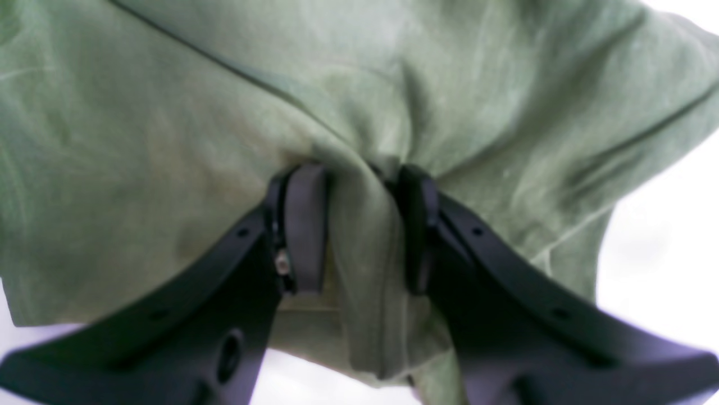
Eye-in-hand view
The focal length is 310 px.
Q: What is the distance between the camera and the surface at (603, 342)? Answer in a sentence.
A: From the lens, the surface at (603, 342) is about 48 mm away.
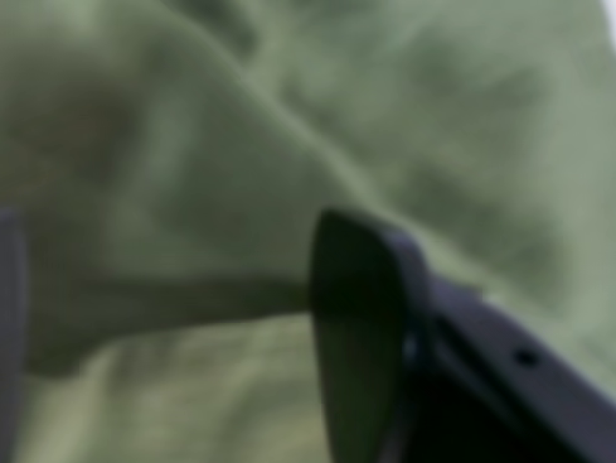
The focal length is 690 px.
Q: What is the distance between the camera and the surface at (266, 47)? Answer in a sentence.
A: From the lens, the surface at (266, 47) is about 185 mm away.
